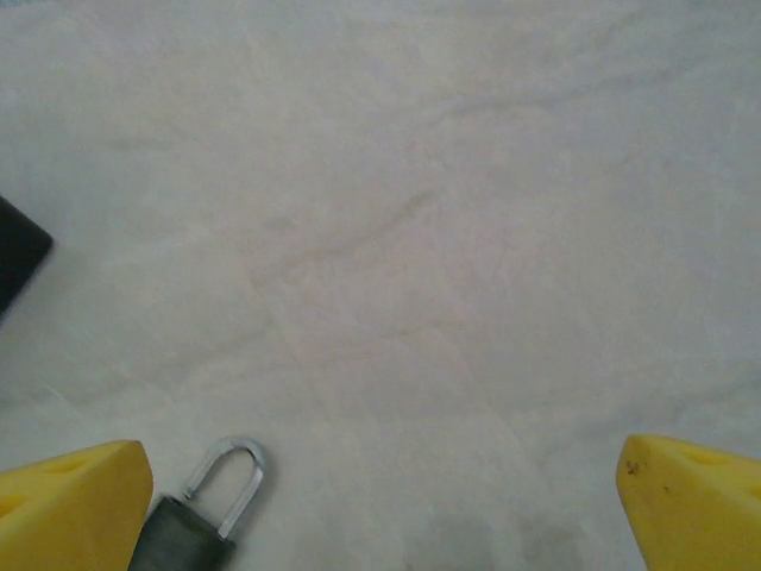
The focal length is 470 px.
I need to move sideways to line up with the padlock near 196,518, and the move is 63 millimeters left.
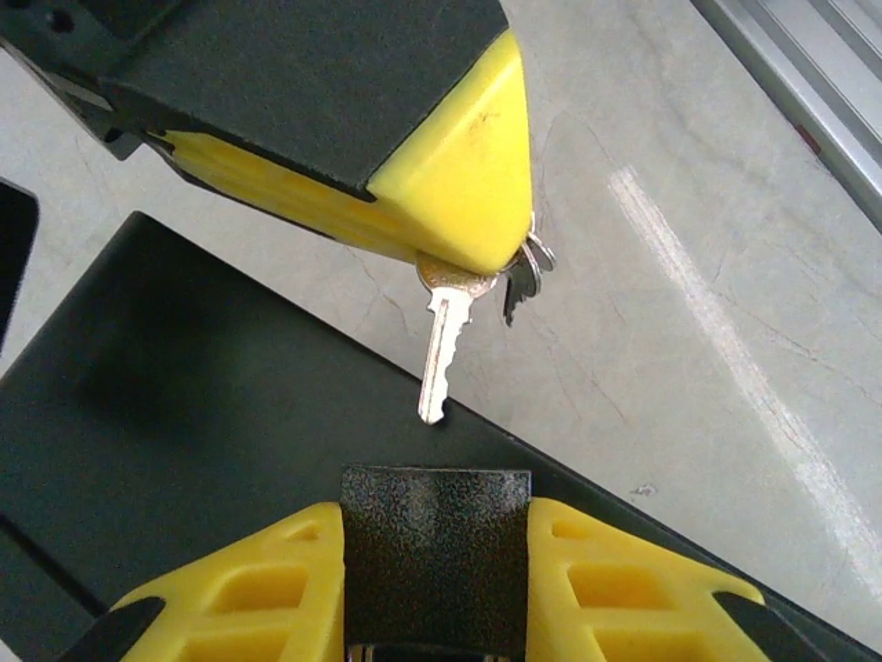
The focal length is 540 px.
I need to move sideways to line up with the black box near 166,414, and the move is 58 millimeters left.
